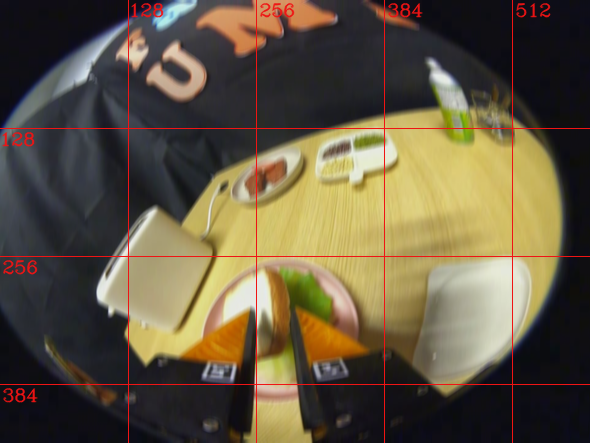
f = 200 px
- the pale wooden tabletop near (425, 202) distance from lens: 23.6 centimetres.
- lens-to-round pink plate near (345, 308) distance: 17.9 centimetres.
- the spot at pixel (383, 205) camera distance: 27.2 centimetres.
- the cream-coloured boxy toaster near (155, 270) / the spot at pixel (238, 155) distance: 81.8 centimetres.
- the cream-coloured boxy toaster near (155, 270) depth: 26.2 centimetres.
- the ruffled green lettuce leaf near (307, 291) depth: 21.4 centimetres.
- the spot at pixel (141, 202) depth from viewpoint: 86.1 centimetres.
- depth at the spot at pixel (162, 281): 26.7 centimetres.
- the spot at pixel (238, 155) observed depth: 93.1 centimetres.
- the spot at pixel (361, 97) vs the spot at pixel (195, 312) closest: The spot at pixel (195, 312).
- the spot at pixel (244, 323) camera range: 11.1 centimetres.
